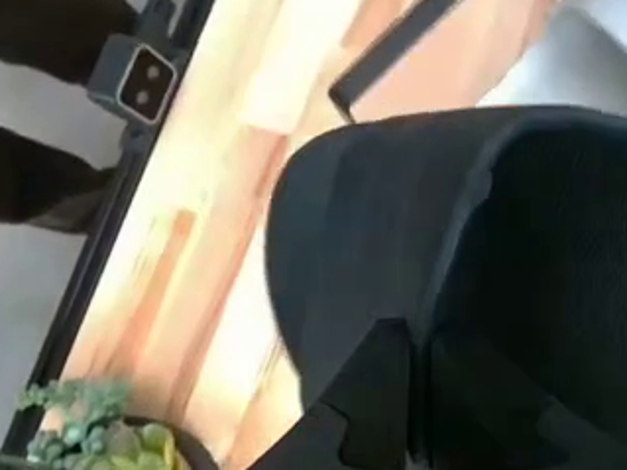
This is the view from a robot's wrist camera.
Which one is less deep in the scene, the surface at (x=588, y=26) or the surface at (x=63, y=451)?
the surface at (x=588, y=26)

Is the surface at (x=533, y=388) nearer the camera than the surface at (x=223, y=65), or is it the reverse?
the surface at (x=533, y=388)

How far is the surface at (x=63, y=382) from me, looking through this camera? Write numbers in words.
forty-four centimetres

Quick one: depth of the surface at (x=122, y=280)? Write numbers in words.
forty-four centimetres

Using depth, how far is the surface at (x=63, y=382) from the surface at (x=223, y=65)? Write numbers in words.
twenty-four centimetres

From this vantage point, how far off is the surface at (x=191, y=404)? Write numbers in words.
forty-one centimetres

